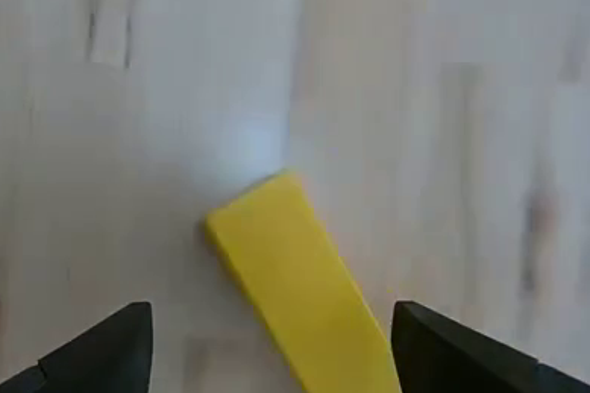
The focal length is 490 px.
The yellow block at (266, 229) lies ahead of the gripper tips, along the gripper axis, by 2.3 centimeters.
